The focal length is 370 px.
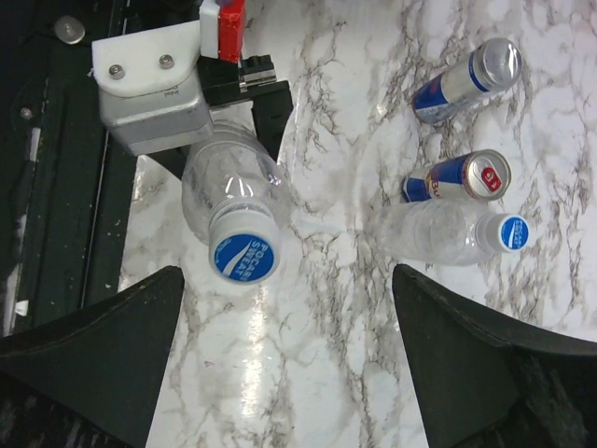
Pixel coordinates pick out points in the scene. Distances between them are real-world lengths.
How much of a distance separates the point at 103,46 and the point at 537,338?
0.18 metres

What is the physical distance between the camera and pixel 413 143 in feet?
1.60

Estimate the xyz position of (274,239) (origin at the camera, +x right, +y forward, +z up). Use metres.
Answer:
(-0.011, 0.150, -0.005)

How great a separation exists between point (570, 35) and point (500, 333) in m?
0.67

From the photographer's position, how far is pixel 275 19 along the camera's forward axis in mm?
448

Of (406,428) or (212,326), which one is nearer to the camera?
(212,326)

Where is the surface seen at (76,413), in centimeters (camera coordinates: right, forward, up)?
(-4.9, 7.8, -4.0)

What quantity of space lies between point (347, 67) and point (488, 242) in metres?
0.30

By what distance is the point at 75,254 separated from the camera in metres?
0.40

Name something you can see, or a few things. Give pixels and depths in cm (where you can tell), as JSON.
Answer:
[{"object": "blue cap", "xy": [244, 257], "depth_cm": 14.9}, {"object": "blue-and-silver can", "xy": [464, 84], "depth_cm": 38.7}, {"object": "clear bottle", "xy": [224, 187]}]

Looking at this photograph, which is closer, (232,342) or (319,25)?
(232,342)

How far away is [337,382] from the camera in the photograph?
45.9 centimetres

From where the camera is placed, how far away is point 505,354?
0.07 m

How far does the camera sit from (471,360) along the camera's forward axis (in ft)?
0.27

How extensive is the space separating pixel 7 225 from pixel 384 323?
444 millimetres

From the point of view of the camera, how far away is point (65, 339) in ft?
0.26

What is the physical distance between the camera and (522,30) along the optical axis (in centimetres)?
52.9

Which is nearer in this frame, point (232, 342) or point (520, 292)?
point (232, 342)
